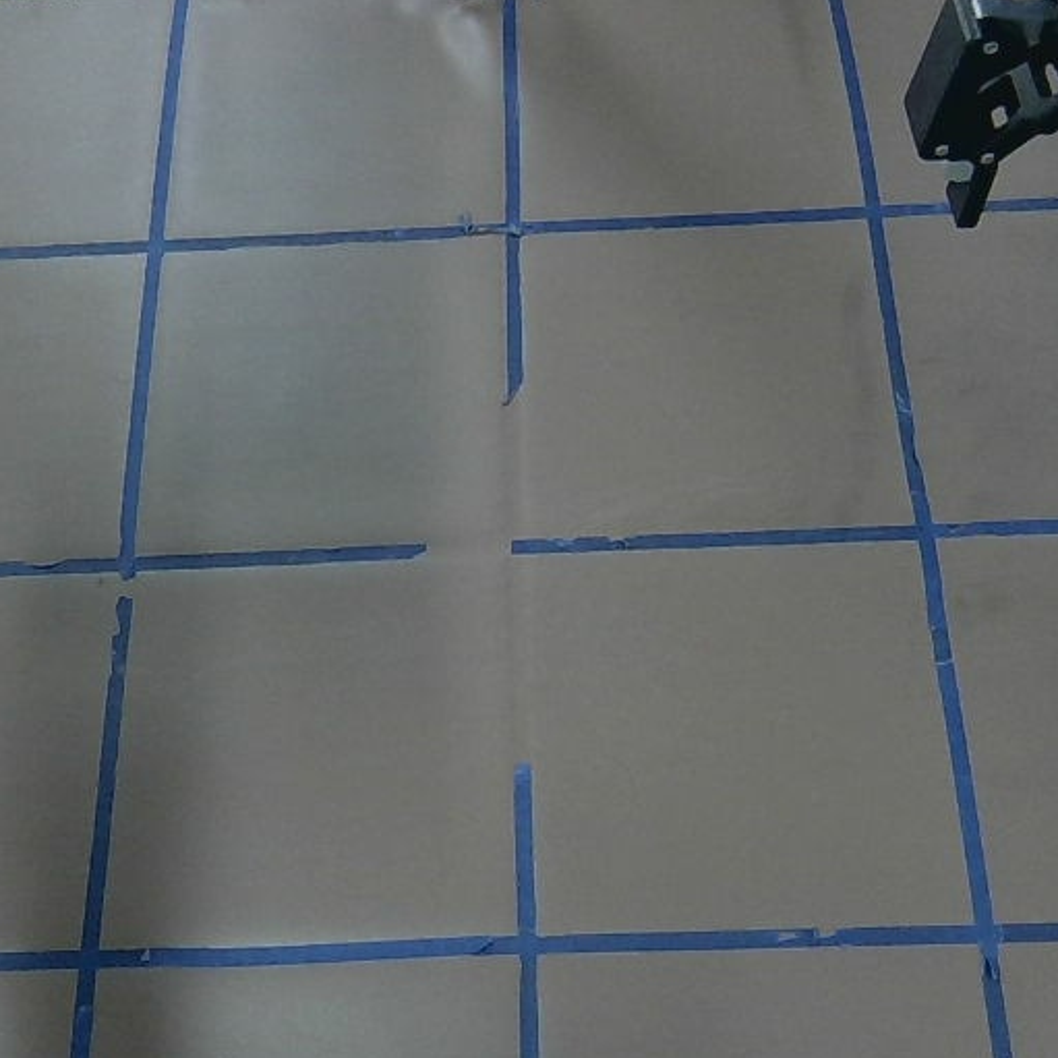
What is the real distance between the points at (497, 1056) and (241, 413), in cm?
43.3
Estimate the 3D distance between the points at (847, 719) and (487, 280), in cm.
37.4
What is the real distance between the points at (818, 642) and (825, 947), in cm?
17.7
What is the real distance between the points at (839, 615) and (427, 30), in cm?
52.9
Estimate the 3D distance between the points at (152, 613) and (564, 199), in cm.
39.5
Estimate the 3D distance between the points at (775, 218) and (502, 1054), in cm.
56.8
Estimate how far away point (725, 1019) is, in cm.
76.5
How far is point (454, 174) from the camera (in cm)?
100.1
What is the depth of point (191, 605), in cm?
88.2
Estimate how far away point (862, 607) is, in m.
0.86
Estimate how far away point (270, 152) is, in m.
1.02
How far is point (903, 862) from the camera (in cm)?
79.5
